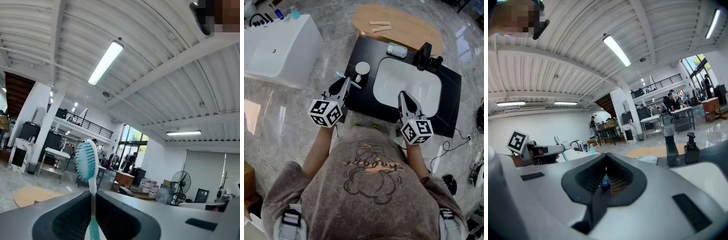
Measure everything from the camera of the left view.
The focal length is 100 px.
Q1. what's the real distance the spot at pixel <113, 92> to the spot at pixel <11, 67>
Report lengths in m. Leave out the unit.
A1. 3.33

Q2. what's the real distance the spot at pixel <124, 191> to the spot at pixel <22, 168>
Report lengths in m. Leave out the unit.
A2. 2.49

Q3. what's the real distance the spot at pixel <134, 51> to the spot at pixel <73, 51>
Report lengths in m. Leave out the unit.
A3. 1.25

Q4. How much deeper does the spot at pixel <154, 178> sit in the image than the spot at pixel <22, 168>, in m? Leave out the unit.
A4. 3.19

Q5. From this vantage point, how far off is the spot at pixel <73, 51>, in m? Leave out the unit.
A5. 1.90

